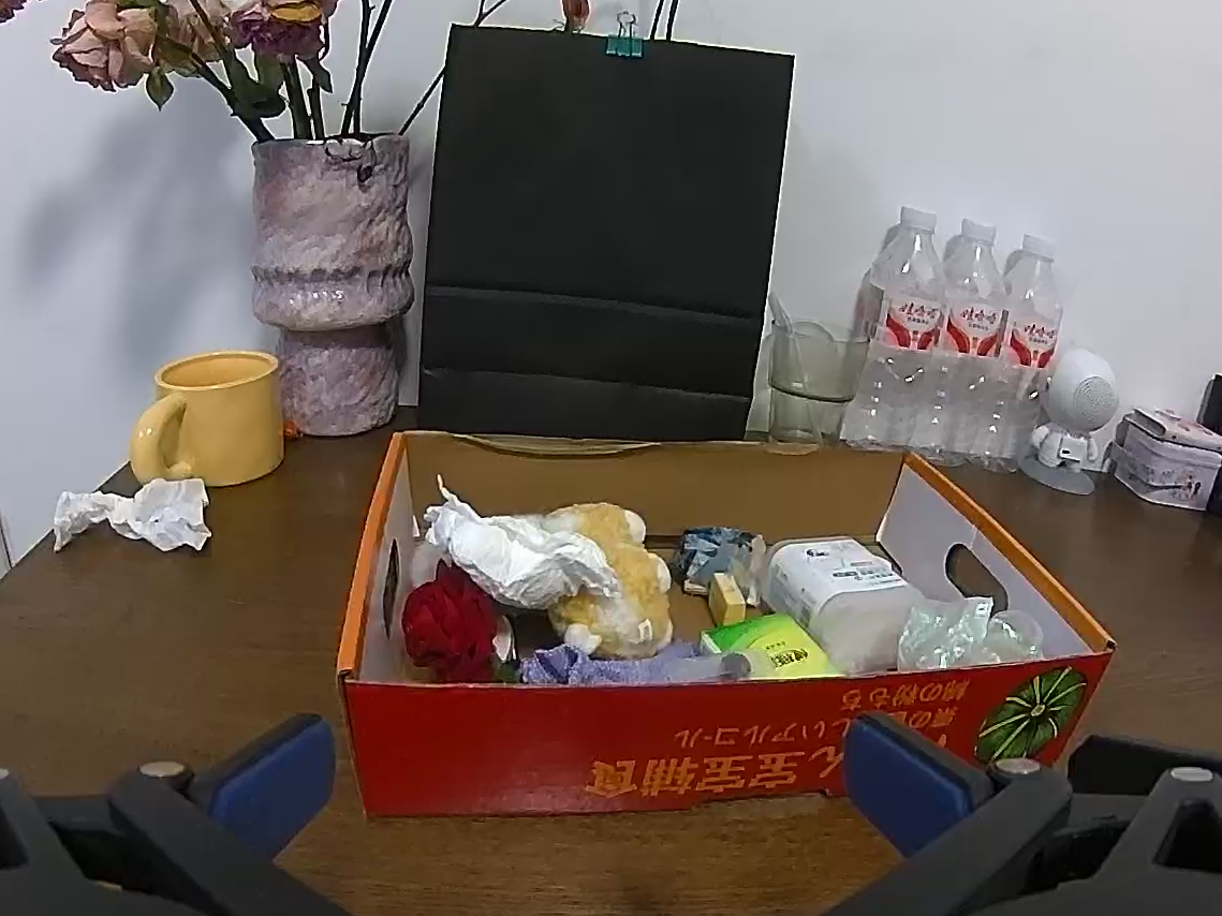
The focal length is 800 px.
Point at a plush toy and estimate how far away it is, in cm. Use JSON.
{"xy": [613, 578], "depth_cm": 34.5}
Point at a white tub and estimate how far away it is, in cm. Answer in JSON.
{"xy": [843, 594], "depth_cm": 39.1}
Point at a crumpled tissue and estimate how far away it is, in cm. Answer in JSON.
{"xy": [521, 549], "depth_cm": 33.8}
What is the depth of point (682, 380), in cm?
61.0
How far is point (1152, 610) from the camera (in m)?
0.493
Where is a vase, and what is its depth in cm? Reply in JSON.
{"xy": [334, 276], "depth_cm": 56.9}
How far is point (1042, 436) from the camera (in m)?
0.707
